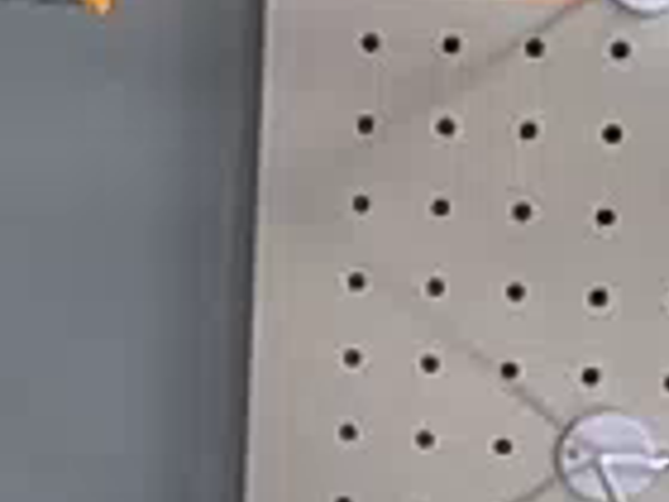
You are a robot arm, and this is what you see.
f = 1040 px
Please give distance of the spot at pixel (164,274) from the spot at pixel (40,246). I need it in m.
0.056 m
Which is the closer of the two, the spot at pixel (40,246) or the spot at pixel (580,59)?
the spot at pixel (580,59)
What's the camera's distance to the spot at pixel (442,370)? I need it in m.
0.391 m
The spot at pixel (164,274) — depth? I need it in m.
0.431 m
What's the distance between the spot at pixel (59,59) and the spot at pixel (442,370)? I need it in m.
0.201 m
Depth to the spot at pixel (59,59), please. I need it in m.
0.425 m
